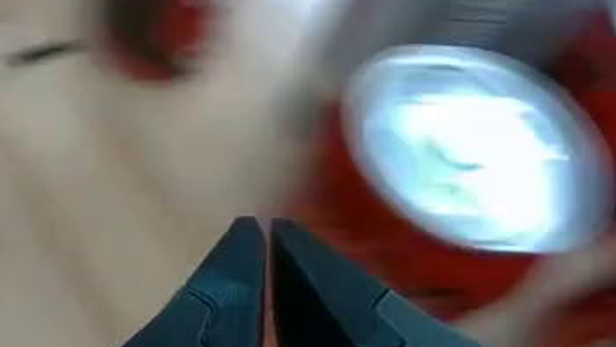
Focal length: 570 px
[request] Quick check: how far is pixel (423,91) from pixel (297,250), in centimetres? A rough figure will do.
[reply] Straight line: 8 centimetres.
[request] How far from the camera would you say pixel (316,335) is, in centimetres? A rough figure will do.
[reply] Roughly 8 centimetres.
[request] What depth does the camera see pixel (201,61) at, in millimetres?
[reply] It's 259 millimetres away.
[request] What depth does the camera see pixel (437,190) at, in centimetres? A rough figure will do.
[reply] 14 centimetres or so.
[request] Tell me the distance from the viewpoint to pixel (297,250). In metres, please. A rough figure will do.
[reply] 0.09 metres, roughly.
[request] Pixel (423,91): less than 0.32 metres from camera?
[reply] Yes.
